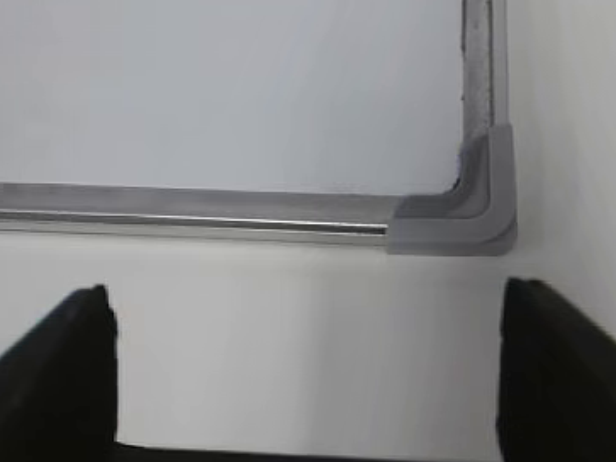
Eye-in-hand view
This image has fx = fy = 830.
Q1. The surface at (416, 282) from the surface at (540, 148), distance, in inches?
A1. About 2.8 in.

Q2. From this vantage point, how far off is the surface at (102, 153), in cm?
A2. About 33.0 cm.

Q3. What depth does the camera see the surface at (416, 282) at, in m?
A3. About 0.308 m.

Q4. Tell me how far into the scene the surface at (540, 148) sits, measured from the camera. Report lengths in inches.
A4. About 12.5 in.

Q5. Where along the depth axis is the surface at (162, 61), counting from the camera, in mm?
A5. About 340 mm.

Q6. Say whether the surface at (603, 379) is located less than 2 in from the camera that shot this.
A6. No.

